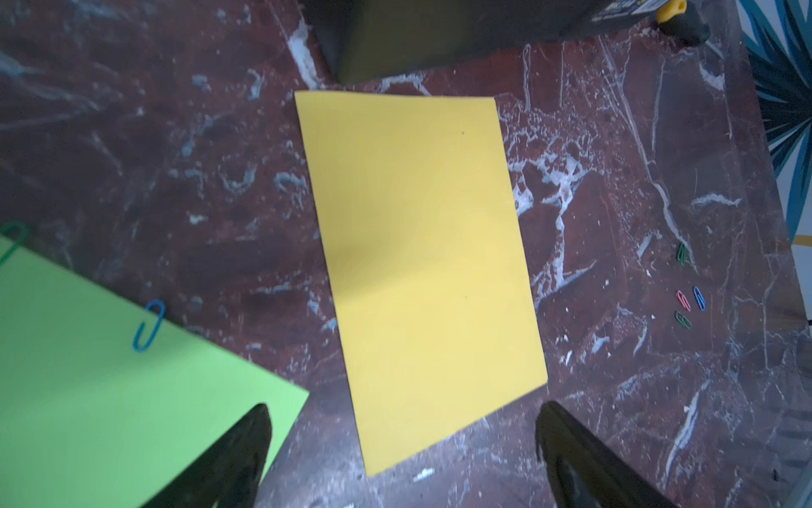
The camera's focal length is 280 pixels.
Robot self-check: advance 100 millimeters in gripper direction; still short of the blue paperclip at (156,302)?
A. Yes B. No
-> B. No
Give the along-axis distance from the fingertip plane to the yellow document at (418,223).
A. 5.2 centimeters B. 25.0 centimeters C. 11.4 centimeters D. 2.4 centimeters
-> C. 11.4 centimeters
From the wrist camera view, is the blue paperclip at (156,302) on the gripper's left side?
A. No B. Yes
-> B. Yes
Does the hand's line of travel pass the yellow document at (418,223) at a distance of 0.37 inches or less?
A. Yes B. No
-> B. No
